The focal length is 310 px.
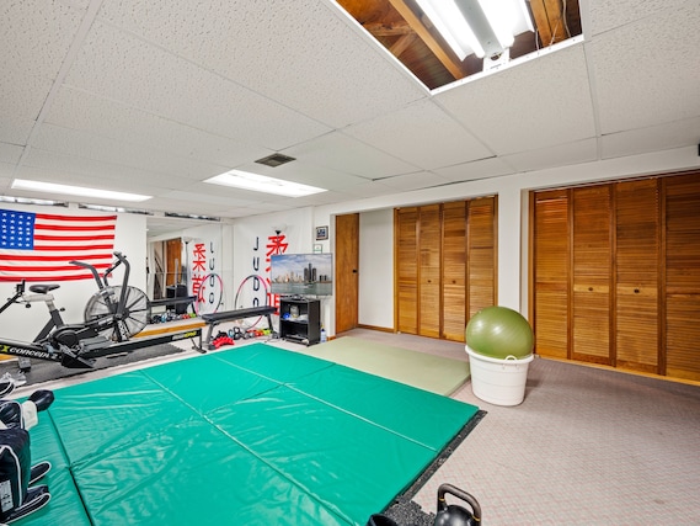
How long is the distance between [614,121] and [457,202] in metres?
3.01

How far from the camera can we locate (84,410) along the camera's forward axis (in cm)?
279

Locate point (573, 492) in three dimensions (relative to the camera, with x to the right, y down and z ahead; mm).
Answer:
(1398, 1429, 1947)

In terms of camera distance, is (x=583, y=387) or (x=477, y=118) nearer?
(x=477, y=118)

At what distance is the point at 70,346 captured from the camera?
153 inches

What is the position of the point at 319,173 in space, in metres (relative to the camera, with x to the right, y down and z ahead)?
(-0.37, -1.10, 3.75)

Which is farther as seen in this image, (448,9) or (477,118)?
(477,118)

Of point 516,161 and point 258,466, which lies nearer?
point 258,466

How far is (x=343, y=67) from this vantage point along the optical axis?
1675mm

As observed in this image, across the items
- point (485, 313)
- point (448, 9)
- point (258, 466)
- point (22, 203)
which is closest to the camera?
point (448, 9)

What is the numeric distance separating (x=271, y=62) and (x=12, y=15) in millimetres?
1056

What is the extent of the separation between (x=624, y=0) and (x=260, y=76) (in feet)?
5.57

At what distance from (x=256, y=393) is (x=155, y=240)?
33.8ft

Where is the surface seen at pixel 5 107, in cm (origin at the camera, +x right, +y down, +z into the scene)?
(-230, -104, 203)

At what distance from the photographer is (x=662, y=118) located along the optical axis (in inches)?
95.7

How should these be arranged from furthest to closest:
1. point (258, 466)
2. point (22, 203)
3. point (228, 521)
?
point (22, 203) → point (258, 466) → point (228, 521)

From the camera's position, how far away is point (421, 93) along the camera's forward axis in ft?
6.45

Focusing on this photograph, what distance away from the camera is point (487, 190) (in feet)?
14.1

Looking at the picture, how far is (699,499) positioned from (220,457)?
3033 mm

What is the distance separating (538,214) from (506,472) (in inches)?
137

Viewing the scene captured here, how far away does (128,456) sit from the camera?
2141 millimetres

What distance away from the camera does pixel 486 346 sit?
311 cm

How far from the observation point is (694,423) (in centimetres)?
274
